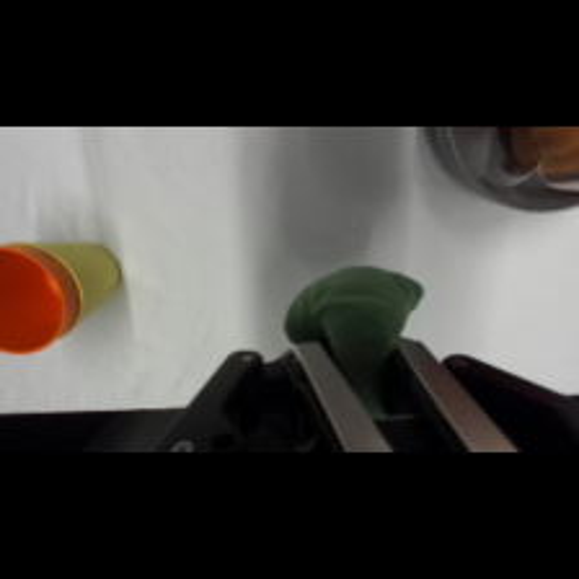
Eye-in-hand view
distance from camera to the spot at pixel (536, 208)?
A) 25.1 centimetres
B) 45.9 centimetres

A

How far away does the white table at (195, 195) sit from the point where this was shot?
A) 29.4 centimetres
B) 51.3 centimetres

A

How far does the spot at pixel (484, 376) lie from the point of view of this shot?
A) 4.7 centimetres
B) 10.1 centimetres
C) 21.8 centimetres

B

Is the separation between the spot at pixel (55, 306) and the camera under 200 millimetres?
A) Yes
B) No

B

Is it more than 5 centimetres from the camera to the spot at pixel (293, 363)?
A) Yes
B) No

A

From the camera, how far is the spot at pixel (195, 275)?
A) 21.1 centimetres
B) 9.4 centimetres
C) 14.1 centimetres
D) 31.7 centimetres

D

